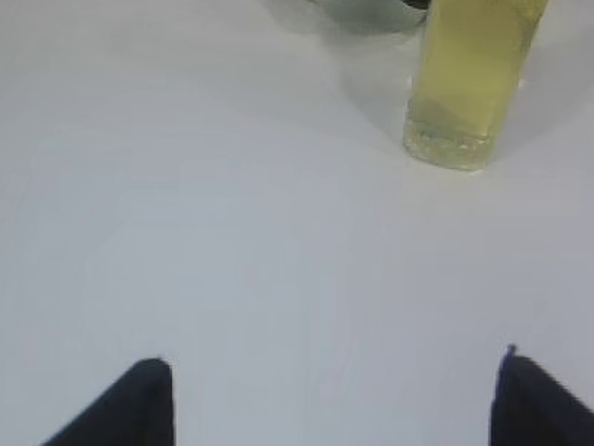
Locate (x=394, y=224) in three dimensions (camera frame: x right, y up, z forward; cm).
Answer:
(6.0, -0.1, 44.4)

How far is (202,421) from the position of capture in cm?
36.6

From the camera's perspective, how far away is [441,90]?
0.43 metres

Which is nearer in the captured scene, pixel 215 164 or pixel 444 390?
pixel 444 390

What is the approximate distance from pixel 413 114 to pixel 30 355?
265 millimetres

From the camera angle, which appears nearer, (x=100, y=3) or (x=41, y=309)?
(x=41, y=309)

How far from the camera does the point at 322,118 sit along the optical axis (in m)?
0.50

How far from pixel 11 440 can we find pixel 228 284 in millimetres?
134

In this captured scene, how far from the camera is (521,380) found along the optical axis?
0.350ft

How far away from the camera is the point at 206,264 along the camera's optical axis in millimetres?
422

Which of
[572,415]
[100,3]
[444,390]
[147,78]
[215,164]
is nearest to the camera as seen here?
[572,415]

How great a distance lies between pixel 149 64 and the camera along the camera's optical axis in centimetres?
52.3

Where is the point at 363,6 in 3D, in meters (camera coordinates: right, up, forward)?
(0.048, 0.155, 0.517)

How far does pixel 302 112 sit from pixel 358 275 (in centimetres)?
13.8

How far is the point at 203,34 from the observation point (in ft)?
1.79

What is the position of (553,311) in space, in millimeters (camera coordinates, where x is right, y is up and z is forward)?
(146, -50, 409)

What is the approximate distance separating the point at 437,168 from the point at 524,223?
6.6cm

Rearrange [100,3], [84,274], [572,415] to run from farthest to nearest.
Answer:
[100,3]
[84,274]
[572,415]

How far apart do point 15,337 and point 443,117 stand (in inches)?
10.89

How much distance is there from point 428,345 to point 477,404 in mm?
40

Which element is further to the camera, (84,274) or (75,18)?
(75,18)

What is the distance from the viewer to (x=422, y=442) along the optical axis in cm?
36.2

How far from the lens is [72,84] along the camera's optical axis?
508 millimetres
